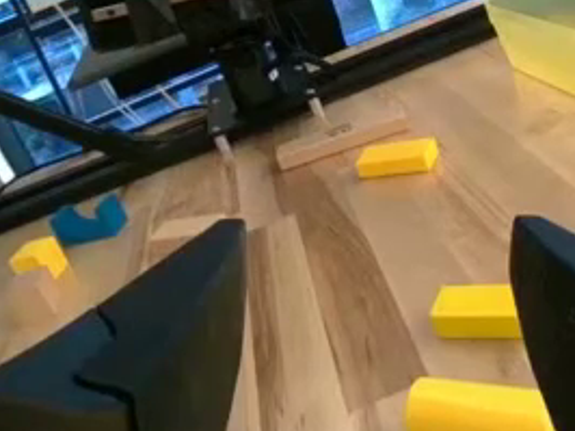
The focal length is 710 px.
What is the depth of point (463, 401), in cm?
28.9
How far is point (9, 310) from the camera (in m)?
0.579
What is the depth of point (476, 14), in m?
0.816
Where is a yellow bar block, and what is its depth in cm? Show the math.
Pixel: (405, 157)
Edges: (356, 163), (438, 153)
Apparent size = sqrt((438 - 356)**2 + (163 - 153)**2) = 83 px
Actual size ~ 6.6 cm
Distance from the camera = focal length * actual size / apparent size = 710 * 6.6 / 83 = 56.5 cm
